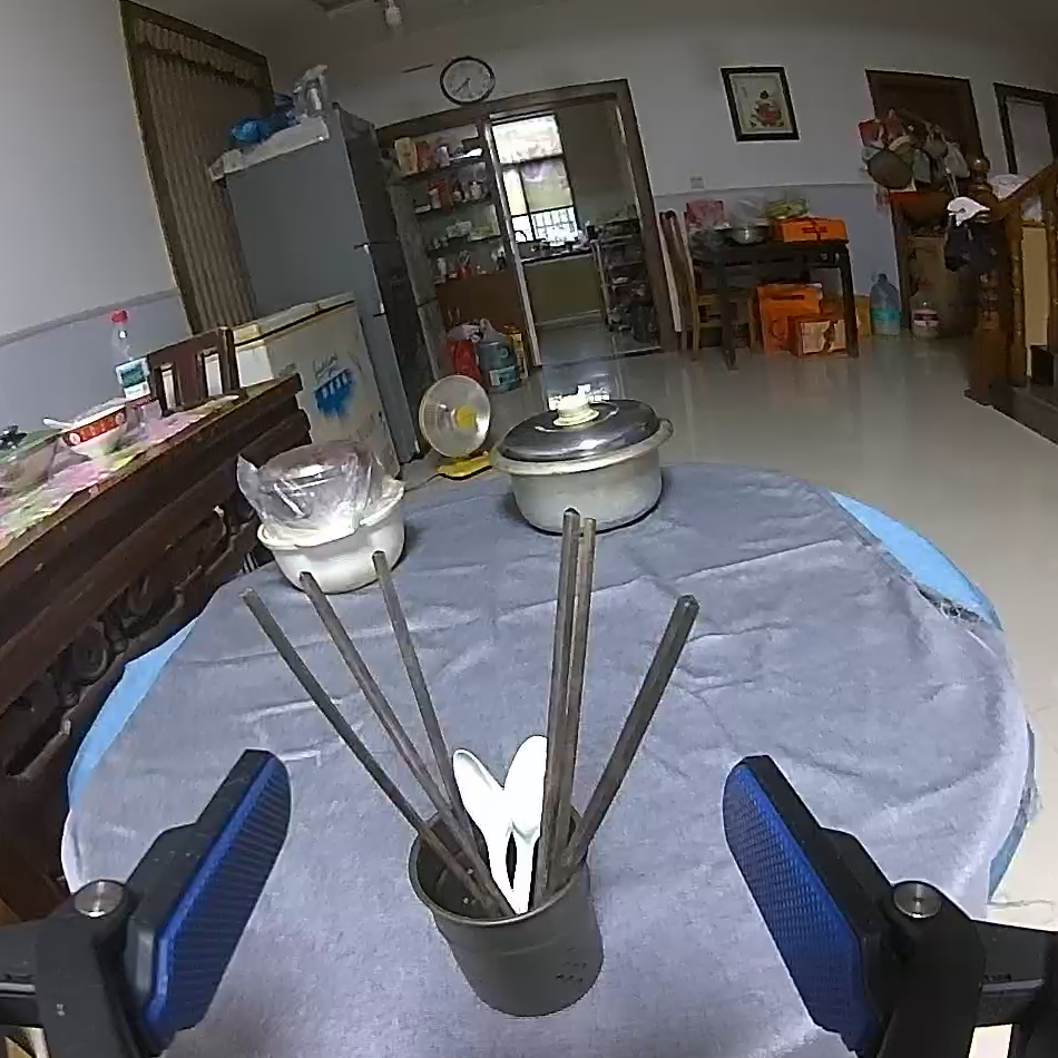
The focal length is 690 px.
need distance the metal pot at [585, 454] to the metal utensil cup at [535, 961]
approximately 55.4 centimeters
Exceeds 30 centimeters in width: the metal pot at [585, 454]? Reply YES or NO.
NO
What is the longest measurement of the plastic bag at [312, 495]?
approximately 17.2 centimeters
